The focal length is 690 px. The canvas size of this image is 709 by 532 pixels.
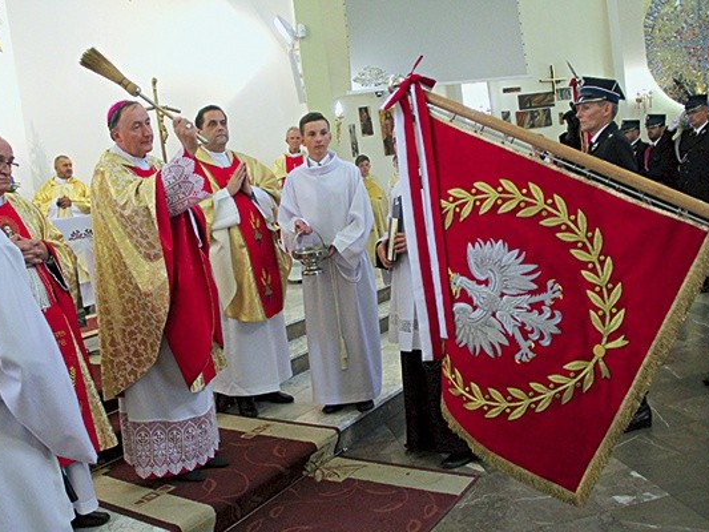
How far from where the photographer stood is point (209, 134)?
14.4ft

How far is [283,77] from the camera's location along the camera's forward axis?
9.12 meters

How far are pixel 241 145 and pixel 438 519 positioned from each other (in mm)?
6615

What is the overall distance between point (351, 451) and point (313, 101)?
5575 millimetres

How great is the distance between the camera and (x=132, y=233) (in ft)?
10.8

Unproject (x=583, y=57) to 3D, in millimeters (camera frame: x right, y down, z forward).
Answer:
(4261, -3879, 12951)

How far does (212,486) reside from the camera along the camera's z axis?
351 cm

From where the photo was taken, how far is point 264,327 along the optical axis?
4.62 m

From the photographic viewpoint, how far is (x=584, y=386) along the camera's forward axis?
203 centimetres

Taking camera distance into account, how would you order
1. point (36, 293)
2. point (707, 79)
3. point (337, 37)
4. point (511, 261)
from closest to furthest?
point (511, 261)
point (36, 293)
point (337, 37)
point (707, 79)

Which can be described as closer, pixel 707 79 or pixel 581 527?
pixel 581 527

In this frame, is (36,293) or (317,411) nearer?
(36,293)

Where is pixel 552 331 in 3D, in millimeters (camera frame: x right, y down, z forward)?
(583, 194, 2042)

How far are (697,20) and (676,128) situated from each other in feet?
20.2

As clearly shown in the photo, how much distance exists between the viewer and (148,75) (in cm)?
867

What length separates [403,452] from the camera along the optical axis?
417 cm

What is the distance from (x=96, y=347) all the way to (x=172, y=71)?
14.5 feet

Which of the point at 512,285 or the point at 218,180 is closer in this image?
the point at 512,285

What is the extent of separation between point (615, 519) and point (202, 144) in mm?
3288

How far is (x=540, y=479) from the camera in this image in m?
2.10

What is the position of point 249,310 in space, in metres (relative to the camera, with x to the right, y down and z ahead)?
(-0.69, 0.29, 4.50)

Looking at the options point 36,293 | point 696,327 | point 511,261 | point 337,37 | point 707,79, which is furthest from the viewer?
point 707,79

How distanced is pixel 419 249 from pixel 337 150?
22.6 feet
